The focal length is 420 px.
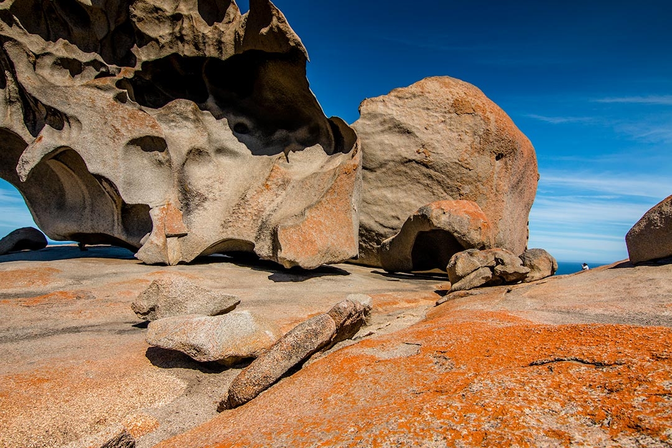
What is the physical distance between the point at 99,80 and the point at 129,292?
173 inches

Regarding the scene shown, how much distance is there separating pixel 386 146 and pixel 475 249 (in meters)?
3.21

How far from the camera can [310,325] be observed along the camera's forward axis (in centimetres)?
293

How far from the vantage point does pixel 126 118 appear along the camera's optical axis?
7.27 m

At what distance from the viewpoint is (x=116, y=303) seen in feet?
15.1

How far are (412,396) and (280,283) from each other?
4.58 metres

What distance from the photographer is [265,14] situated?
6852mm

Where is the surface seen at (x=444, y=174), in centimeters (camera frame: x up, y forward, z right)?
(103, 879, 227)

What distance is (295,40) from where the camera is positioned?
6840 millimetres

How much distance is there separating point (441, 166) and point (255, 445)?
7.86 m

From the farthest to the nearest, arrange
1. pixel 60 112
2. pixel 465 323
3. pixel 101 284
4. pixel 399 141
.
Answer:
pixel 399 141
pixel 60 112
pixel 101 284
pixel 465 323

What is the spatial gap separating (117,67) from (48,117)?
4.87ft

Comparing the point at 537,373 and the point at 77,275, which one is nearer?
the point at 537,373

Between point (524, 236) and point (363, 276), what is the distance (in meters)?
5.14

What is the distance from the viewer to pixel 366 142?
9.09m

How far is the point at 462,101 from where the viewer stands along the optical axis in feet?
29.9

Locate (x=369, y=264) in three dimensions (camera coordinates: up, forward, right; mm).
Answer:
(-894, 9227, 744)

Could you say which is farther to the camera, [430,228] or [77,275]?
[430,228]

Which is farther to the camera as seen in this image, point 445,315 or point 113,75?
point 113,75

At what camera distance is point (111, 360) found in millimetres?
3033

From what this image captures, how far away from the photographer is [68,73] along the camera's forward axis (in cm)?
746

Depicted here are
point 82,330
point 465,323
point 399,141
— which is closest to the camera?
point 465,323

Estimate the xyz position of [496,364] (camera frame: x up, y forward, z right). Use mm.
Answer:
(-695, 2074, 794)
